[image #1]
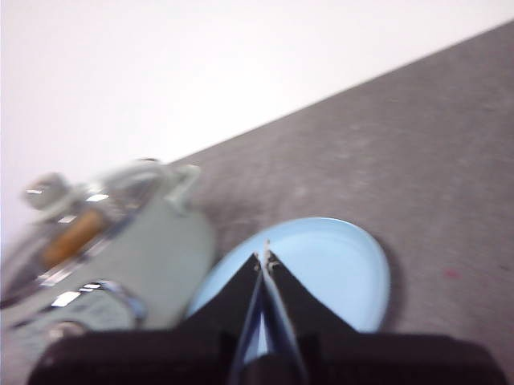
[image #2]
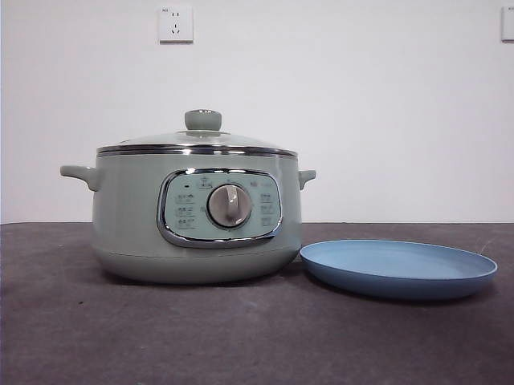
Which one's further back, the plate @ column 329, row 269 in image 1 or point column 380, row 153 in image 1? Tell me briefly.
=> Point column 380, row 153 in image 1.
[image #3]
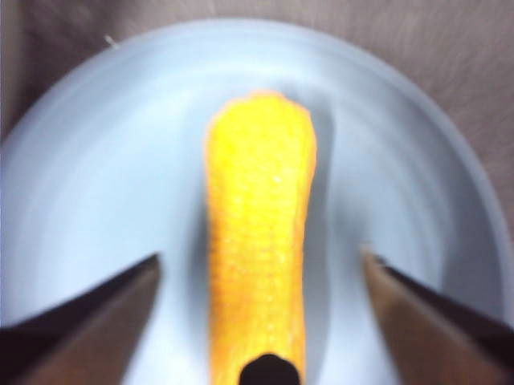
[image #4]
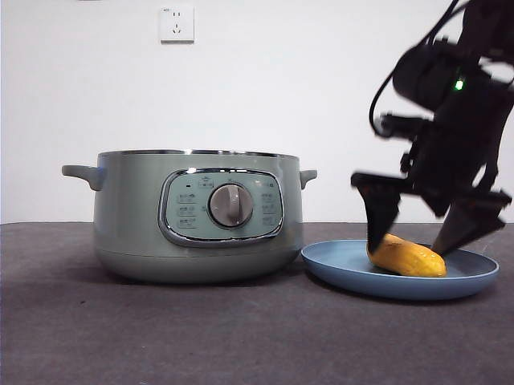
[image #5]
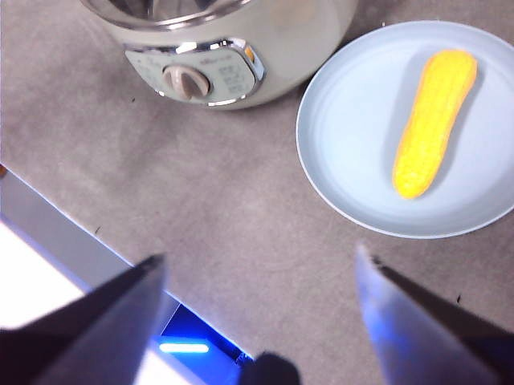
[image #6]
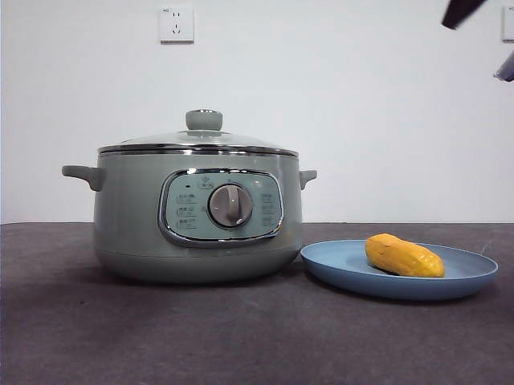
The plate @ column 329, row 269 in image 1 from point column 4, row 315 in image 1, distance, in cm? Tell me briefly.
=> Roughly 30.2 cm.
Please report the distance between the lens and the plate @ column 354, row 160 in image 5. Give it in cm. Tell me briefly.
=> 33.1 cm.
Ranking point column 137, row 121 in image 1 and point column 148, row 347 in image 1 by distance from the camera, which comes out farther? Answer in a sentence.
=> Point column 137, row 121 in image 1 is farther.
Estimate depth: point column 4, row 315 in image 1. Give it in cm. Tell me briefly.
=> 32.6 cm or so.
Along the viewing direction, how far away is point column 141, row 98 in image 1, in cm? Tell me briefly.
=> Estimated at 85.6 cm.
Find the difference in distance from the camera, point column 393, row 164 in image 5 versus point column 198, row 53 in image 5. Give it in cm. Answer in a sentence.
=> It's 4.4 cm farther away.
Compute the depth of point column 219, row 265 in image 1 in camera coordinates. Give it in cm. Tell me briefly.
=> Roughly 41.1 cm from the viewpoint.
